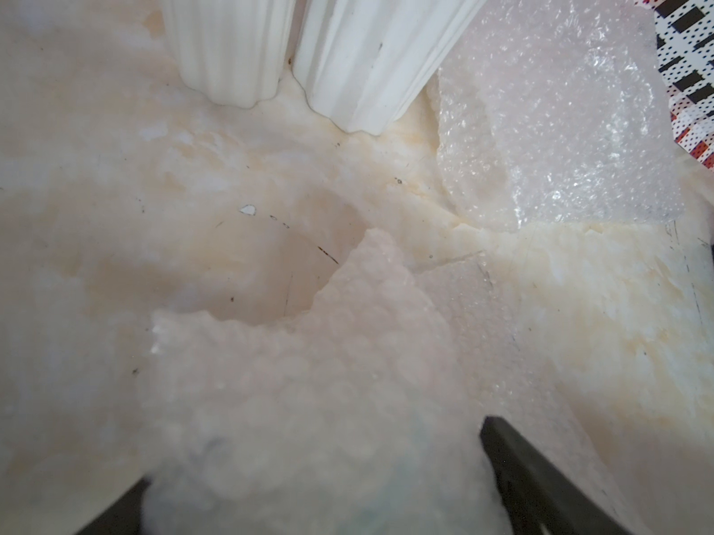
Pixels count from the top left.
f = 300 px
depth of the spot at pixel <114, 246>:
12.6 centimeters.
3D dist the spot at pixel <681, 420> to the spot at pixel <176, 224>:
40.0 centimeters.
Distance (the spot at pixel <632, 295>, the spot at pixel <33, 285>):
40.5 centimeters.
